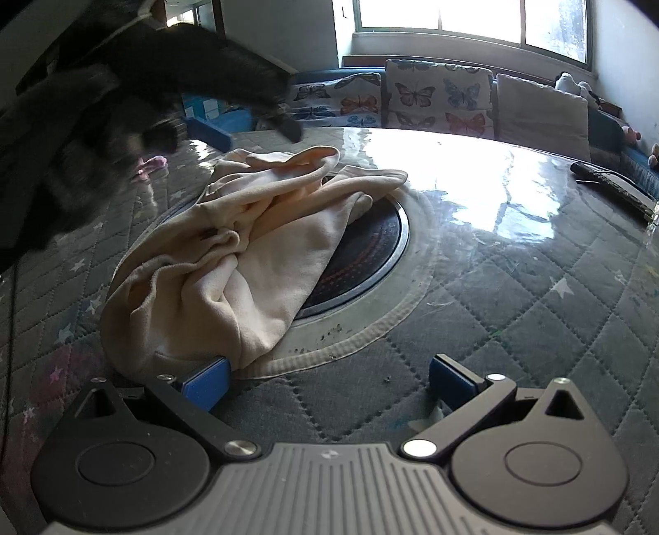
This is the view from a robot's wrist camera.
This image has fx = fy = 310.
distance camera the round dark hob inset at <363, 255>
[a] 0.48m [b] 0.06m [c] 0.24m [d] 0.12m
Answer:
c
Is the quilted grey table cover at <536, 313> in excess of 0.3m from the lens?
[a] No [b] Yes
Answer:
a
Depth of the point at <491, 229> from the viewer?
[a] 0.12m [b] 0.25m
Answer:
b
Which is the far one, the point at <545, 79> or the point at <148, 196>?
[a] the point at <148, 196> [b] the point at <545, 79>
Answer:
b
Along the optical axis, what's the offset from the crumpled cream garment at <231, 255> to the point at <274, 234>?
[a] 0.01m [b] 0.07m [c] 0.02m [d] 0.04m
Answer:
d
